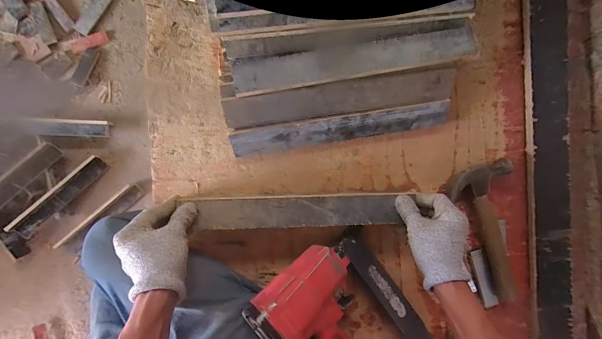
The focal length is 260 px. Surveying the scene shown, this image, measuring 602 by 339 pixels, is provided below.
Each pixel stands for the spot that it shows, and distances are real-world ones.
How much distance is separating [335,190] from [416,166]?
0.154 metres

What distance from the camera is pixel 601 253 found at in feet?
1.616

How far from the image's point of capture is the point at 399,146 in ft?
1.516

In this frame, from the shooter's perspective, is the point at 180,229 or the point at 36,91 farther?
the point at 36,91

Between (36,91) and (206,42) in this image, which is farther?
(36,91)

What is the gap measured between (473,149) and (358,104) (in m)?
0.233

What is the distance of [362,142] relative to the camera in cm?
45.9

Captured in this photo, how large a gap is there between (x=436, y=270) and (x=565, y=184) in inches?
13.24

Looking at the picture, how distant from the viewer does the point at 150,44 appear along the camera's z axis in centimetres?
45.0

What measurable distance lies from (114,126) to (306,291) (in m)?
1.134

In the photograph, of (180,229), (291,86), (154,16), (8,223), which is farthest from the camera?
(8,223)

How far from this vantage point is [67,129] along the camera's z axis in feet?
3.294

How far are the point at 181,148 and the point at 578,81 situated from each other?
0.731 m

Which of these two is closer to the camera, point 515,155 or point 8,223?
point 515,155

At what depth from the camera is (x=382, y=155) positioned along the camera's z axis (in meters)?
0.462

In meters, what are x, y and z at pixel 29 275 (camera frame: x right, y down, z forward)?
(-1.130, 0.443, 1.079)

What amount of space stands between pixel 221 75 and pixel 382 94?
0.832 ft

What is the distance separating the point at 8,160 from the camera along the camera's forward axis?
0.982 meters

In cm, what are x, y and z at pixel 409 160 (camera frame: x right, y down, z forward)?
(19.6, -1.7, 46.6)

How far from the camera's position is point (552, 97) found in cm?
45.0

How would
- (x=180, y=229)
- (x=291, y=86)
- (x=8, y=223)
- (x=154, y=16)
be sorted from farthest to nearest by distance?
(x=8, y=223) → (x=154, y=16) → (x=291, y=86) → (x=180, y=229)

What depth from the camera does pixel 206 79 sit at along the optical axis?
1.492 ft

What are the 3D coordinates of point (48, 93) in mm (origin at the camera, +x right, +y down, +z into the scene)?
(-1005, -301, 1028)
